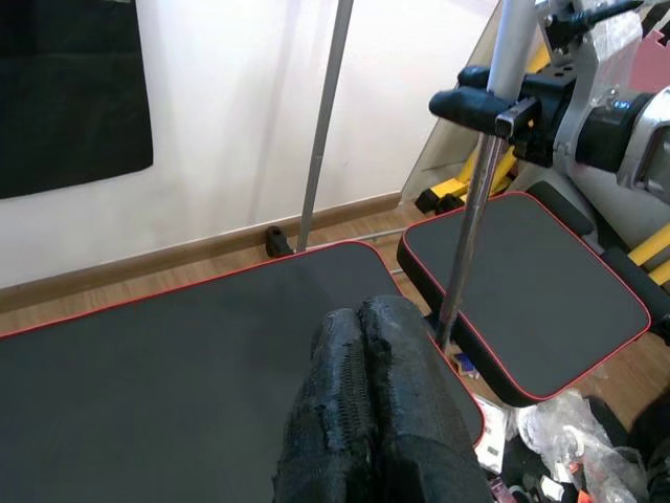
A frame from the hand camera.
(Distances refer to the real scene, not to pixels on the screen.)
Query: Length of the straight line joining the spot at (487, 126) and the spot at (97, 52)?
Result: approx 19.1 inches
Query: Give me the direct distance from the spot at (171, 332) to the spot at (166, 16).
Result: Approximately 16.9 inches.
Query: Which is nearer to the camera, would you say: the spot at (166, 16) or the spot at (289, 451)?
Result: The spot at (289, 451) is closer to the camera.
Query: Of the two, the spot at (177, 206) and the spot at (97, 52), which is closest to the camera?
Result: Closer: the spot at (97, 52)
Query: camera to the spot at (487, 126) distance pls
Result: Looks like 11.3 inches.
